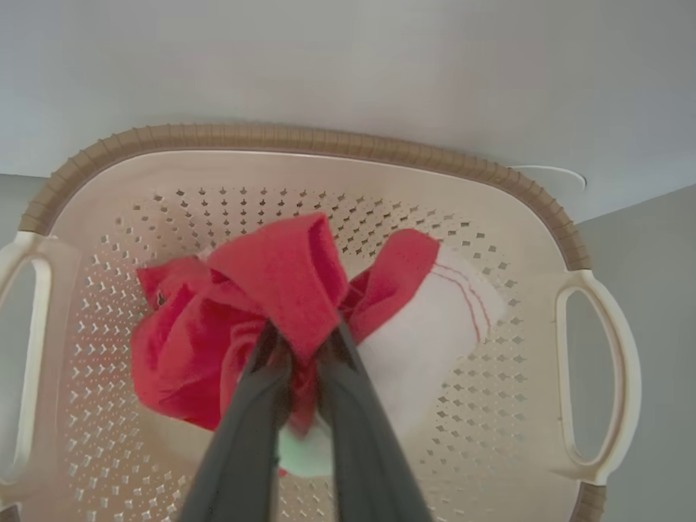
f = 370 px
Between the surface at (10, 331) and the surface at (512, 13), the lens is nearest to the surface at (512, 13).
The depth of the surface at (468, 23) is 16 cm.
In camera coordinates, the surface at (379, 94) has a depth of 20 cm.
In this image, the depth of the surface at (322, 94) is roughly 20 cm.
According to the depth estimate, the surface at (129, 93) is 18 cm from the camera.
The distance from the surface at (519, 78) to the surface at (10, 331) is 35 cm.
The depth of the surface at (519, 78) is 20 cm.
